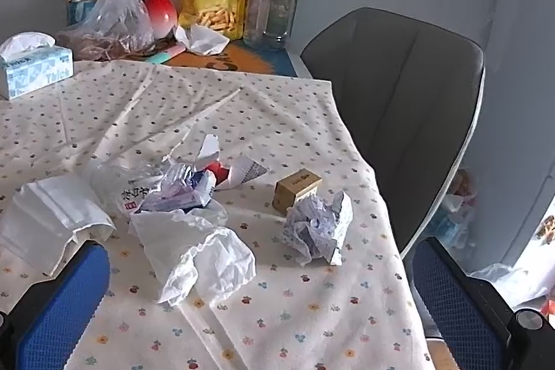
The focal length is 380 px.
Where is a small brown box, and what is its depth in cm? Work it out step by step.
Position in the image: (298, 185)
Edge pixels: (273, 204), (314, 173)
Size in pixels = √((314 − 273)² + (204 − 173)²) = 51 px
Real size ≈ 5.3 cm
Depth = focal length × real size ÷ size in pixels = 380 × 5.3 ÷ 51 = 39.5 cm
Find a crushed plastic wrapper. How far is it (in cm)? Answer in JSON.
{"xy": [315, 230], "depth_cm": 29.1}
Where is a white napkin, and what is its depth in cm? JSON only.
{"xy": [46, 213], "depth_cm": 27.7}
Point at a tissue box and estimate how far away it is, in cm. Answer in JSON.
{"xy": [43, 66], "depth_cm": 55.6}
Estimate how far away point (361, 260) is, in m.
0.33
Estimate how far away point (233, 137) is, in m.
0.51
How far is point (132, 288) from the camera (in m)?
0.27
